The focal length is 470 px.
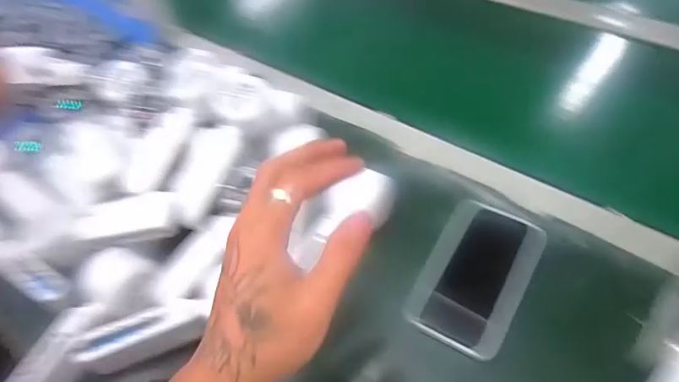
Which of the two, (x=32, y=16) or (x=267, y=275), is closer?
(x=267, y=275)

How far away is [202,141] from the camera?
1.622 ft

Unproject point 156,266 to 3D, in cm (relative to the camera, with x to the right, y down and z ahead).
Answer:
(-17.6, 7.3, 45.7)

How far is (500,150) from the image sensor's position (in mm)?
917

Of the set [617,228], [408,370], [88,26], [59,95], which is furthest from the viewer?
[88,26]

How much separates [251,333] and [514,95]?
0.758 m

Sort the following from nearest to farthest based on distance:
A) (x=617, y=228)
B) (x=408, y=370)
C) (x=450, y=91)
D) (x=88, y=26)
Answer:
(x=408, y=370) < (x=617, y=228) < (x=88, y=26) < (x=450, y=91)

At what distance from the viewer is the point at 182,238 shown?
464mm

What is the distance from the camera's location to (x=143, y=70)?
583 millimetres

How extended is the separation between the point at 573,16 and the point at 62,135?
724 millimetres

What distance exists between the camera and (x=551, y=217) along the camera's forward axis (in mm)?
465

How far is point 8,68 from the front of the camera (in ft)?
1.818

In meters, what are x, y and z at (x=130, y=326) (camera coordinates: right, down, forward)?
(-0.180, 0.117, 0.408)

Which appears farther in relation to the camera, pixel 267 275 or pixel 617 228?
pixel 617 228

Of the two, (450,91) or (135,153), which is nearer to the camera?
(135,153)

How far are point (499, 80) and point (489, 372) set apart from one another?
63.5 cm

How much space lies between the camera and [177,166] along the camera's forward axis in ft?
1.597

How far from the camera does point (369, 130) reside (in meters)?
0.544

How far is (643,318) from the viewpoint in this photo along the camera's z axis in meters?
0.393

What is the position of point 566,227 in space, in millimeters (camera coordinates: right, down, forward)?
(215, 35, 450)

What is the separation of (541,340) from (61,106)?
0.554 meters

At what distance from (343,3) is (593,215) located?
651 mm

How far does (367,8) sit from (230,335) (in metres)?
0.782
